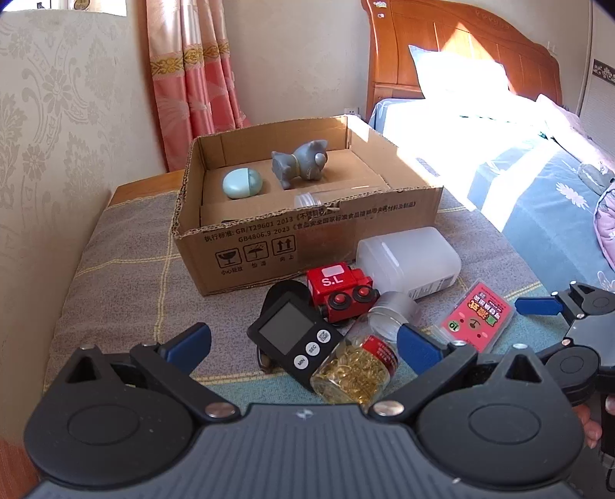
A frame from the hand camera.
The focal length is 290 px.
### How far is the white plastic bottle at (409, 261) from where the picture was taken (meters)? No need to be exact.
0.23 m

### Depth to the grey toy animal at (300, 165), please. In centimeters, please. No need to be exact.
35 cm

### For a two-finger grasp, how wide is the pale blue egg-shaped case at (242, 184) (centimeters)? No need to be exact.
5 cm

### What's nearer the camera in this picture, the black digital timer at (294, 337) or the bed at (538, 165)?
the black digital timer

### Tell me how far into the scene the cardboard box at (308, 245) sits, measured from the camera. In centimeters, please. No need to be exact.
25 cm

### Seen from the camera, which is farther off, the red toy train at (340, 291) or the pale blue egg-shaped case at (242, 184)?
the pale blue egg-shaped case

